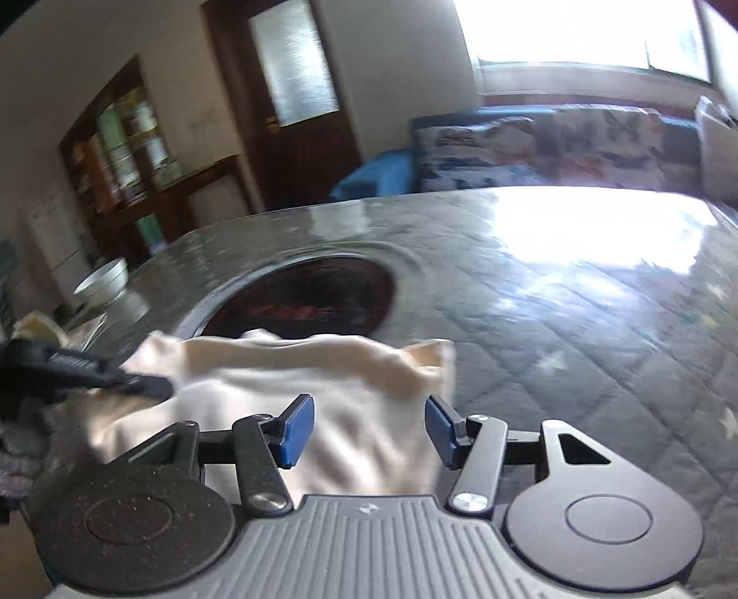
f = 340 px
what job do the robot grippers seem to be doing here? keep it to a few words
folding or moving a cloth

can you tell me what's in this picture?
a gripper is over a table with a shiny patterned cover and a pale cloth on it, with another gripper at the left and a blue sofa, a window and a wooden door behind.

Compare the bowl at pixel column 104, row 281 with point column 124, row 126: which one is closer to the camera? Use a full sentence.
Between point column 124, row 126 and the bowl at pixel column 104, row 281, the nearer to the camera turns out to be the bowl at pixel column 104, row 281.

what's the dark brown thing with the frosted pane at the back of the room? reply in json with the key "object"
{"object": "door"}

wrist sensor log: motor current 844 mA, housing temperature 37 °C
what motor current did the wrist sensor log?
the motor current was 844 mA.

